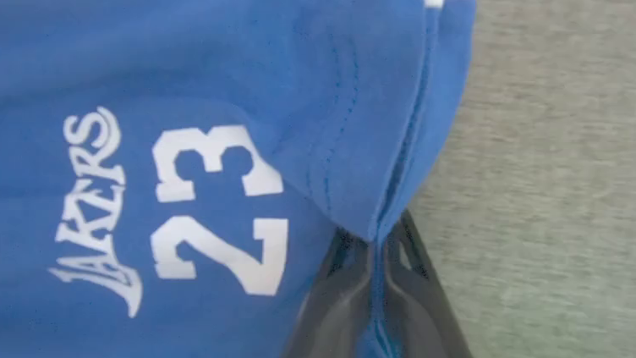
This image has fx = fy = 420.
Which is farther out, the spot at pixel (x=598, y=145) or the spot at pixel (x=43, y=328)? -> The spot at pixel (x=43, y=328)
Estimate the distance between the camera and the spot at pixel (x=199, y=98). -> 98 millimeters
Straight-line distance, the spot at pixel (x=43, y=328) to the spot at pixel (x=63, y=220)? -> 28 millimeters
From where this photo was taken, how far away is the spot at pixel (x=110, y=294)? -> 104 millimeters
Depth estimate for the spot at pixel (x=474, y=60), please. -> 91 millimeters
